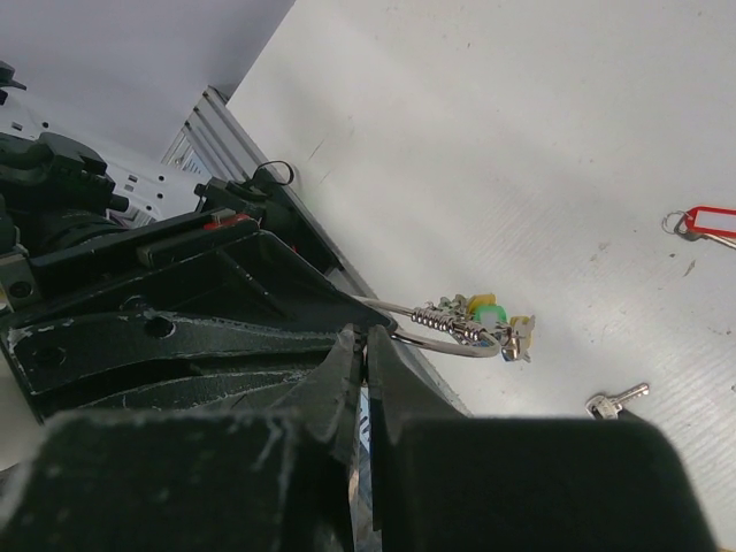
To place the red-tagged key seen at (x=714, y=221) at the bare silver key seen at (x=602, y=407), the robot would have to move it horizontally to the left in the image.
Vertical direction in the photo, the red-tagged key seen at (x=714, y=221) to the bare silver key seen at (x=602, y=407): down.
